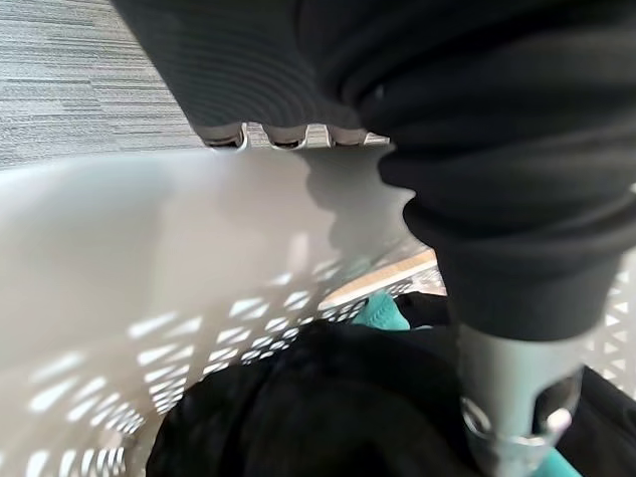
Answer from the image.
* **point <508, 164> depth:** 4.5 cm.
* **Euclidean point <556, 454>–point <410, 194>:** 9.3 cm.
* **farther item, point <516, 340> vs point <399, 191>:** Point <399, 191>.
* **estimated depth of point <556, 454>:** 8.8 cm.
* **point <237, 208> z distance from camera:** 8.5 cm.
* **closer to viewer point <76, 341> vs point <410, 194>:** Point <76, 341>.
* **direct distance point <508, 164>–point <516, 340>:** 3.5 cm.
